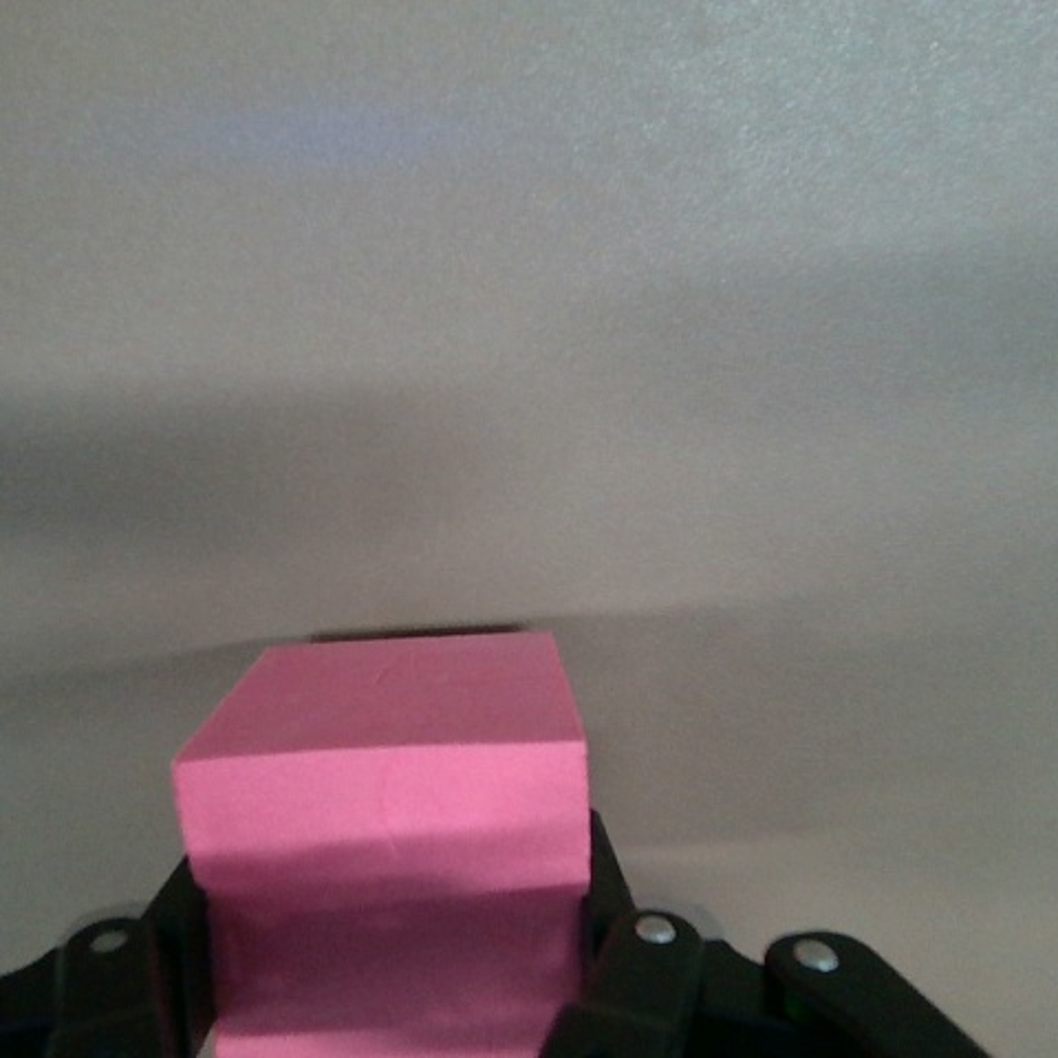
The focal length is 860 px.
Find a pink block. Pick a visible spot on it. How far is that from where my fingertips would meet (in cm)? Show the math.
Where the fingertips would meet: at (407, 843), depth ≈ 16.4 cm
Pink block: at (382, 794), depth ≈ 11.6 cm
Ahead = object depth - fingertip depth = 11.6 - 16.4 = -4.8 cm
Right of the fingertips ≈ 0.0 cm
Down from the fingertips ≈ -2.4 cm
Straight-line distance = √(ahead² + right² + down²) = √((-4.8)² + 0.0² + (-2.4)²) = 5.4 cm
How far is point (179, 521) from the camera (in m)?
0.18
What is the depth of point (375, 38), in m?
0.15
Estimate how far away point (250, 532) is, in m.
0.18
